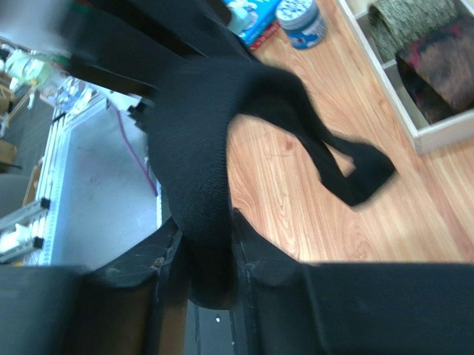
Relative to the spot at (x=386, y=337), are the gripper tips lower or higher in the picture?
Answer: Higher.
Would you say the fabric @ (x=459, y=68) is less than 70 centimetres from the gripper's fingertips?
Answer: Yes.
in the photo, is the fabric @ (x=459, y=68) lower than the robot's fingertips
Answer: No.
